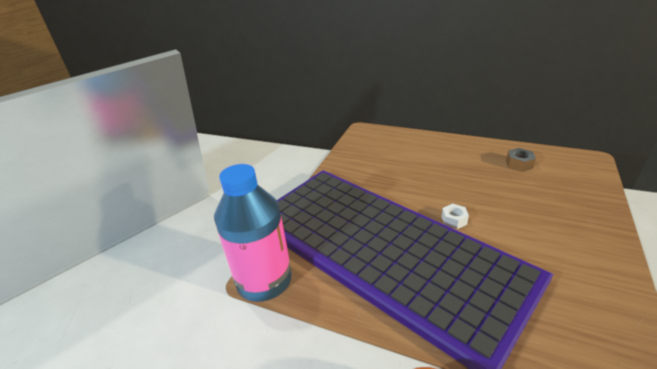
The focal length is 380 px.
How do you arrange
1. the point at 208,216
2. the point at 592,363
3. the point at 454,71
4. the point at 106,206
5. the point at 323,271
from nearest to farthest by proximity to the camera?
the point at 592,363 → the point at 323,271 → the point at 106,206 → the point at 208,216 → the point at 454,71

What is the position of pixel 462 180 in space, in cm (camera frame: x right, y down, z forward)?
(18.0, -0.5, 51.1)

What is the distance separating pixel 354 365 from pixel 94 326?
0.252 metres

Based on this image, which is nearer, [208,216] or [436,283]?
[436,283]

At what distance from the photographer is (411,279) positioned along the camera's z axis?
0.359m

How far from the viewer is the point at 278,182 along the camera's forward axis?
542mm

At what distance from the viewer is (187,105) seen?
0.423m

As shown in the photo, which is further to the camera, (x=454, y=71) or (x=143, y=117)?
(x=454, y=71)

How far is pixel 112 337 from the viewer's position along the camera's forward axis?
0.354 m

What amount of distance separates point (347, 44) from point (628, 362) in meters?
0.758

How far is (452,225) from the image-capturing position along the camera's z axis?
0.435 metres

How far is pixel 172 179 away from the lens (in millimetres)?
465

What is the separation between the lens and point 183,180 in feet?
1.567

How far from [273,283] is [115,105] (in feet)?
0.755

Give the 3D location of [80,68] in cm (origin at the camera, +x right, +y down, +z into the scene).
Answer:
(-80.6, -37.7, 122.9)

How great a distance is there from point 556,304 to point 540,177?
21.1cm

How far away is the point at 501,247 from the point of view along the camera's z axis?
407 millimetres
